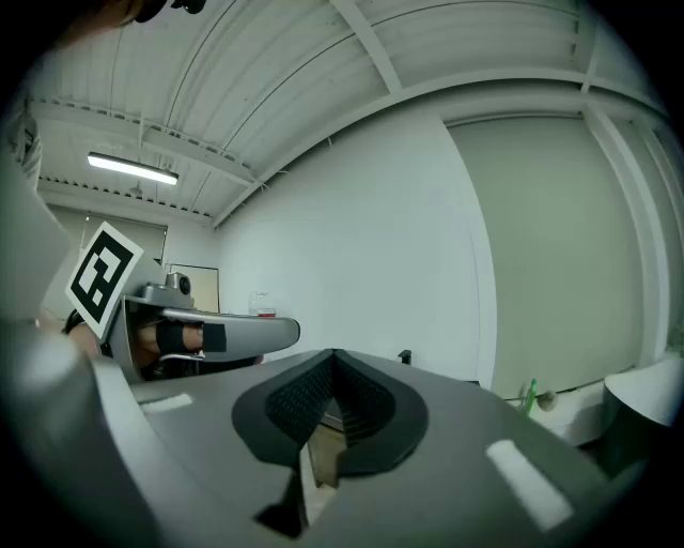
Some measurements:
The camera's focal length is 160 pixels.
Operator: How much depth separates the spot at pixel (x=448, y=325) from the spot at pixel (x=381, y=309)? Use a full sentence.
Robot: The range offset of the spot at pixel (x=381, y=309) beyond the spot at pixel (x=448, y=325) is 233 mm.
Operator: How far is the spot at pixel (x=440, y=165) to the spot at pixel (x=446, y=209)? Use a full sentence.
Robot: Going straight from the spot at pixel (x=440, y=165) to the spot at pixel (x=446, y=209) covers 322 mm.
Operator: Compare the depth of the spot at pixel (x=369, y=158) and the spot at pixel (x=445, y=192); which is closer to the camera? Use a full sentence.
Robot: Comparing the spot at pixel (x=369, y=158) and the spot at pixel (x=445, y=192), the smaller distance from the camera belongs to the spot at pixel (x=445, y=192).
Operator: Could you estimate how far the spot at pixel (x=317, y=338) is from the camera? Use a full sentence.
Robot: The camera is separated from the spot at pixel (x=317, y=338) by 1283 mm.
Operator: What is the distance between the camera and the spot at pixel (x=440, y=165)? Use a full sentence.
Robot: The z-distance from the camera to the spot at pixel (x=440, y=165) is 845 mm.
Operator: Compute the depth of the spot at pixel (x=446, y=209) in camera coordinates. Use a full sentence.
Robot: From the viewpoint of this photo, the spot at pixel (x=446, y=209) is 831 mm away.
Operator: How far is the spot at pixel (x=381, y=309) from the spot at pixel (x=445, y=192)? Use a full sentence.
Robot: Between the spot at pixel (x=381, y=309) and the spot at pixel (x=445, y=192), the distance is 848 mm.
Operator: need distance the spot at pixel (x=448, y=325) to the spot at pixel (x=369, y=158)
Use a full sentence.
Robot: The distance of the spot at pixel (x=448, y=325) from the spot at pixel (x=369, y=158) is about 1326 mm.
